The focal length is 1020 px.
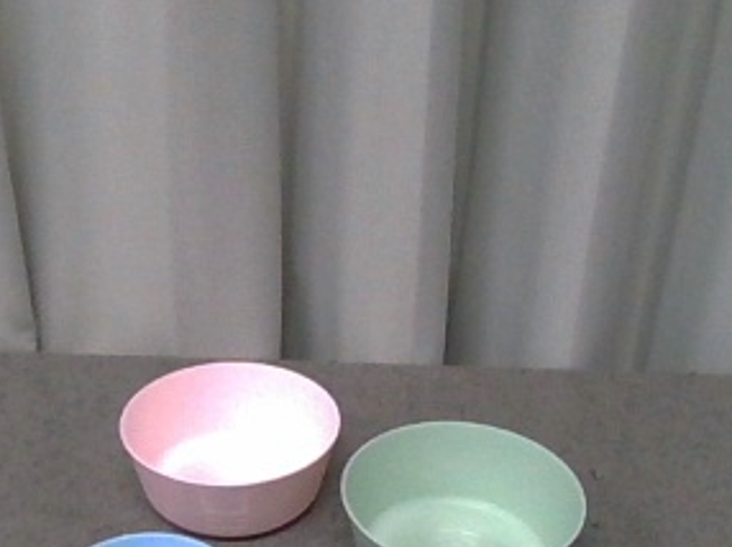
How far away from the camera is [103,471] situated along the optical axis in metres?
0.58

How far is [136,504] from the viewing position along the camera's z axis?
0.56 metres

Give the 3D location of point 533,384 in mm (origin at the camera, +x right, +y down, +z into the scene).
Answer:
(113, 77, 700)

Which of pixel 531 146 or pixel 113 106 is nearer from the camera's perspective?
pixel 113 106

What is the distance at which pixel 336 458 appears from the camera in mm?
605

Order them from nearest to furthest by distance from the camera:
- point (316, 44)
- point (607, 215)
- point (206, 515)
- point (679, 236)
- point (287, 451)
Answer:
point (206, 515) < point (287, 451) < point (316, 44) < point (607, 215) < point (679, 236)

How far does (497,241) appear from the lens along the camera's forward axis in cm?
70.8

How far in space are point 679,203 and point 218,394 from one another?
1.116 ft

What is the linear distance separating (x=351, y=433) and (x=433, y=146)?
0.18 metres

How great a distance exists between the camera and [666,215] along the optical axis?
0.72m

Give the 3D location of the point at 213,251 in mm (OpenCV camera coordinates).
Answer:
(-100, -14, 664)

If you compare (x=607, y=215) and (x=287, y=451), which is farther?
(x=607, y=215)

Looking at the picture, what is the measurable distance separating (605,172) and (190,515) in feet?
1.11

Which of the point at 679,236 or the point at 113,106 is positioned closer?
the point at 113,106

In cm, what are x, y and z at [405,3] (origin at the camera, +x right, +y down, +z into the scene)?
(2.2, -15.5, 60.9)

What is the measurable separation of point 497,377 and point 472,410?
0.160ft

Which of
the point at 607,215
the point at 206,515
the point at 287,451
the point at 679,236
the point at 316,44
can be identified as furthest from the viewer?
the point at 679,236

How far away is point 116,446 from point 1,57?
9.81 inches

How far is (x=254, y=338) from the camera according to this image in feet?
2.31

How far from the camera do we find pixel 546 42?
0.65m

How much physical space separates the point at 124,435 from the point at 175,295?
163 millimetres

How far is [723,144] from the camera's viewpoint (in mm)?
690

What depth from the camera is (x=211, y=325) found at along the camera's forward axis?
2.272 feet
